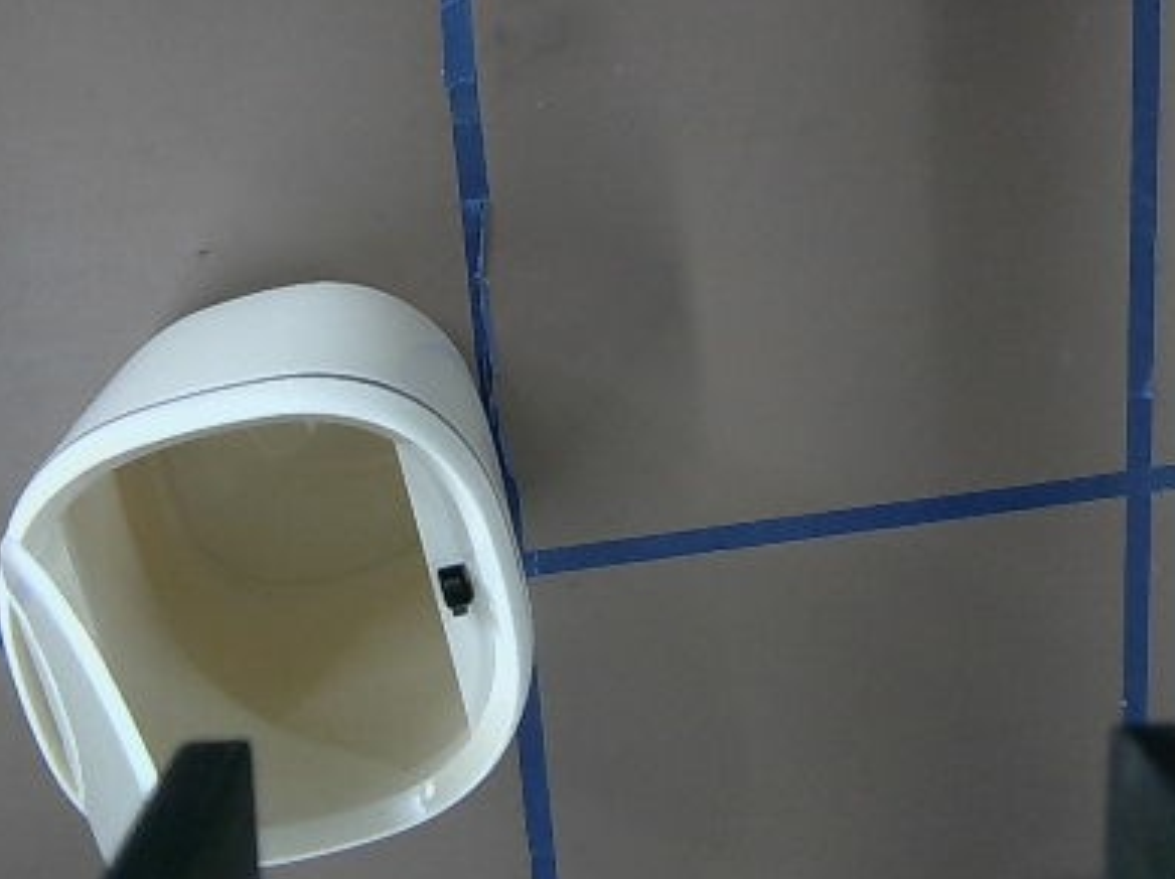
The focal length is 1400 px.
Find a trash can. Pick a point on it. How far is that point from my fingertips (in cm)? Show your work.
Where the fingertips would meet: pixel (674, 772), depth ≈ 16.0 cm
Trash can: pixel (264, 551), depth ≈ 48.4 cm
Forward = object depth - fingertip depth = 48.4 - 16.0 = 32.4 cm
Right of the fingertips ≈ -12.0 cm
Down from the fingertips ≈ 4.5 cm
Distance = √(forward² + right² + down²) = √(32.4² + (-12.0)² + 4.5²) = 34.8 cm
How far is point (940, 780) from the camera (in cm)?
54.4
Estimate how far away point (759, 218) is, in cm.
48.0
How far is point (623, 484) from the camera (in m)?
0.499
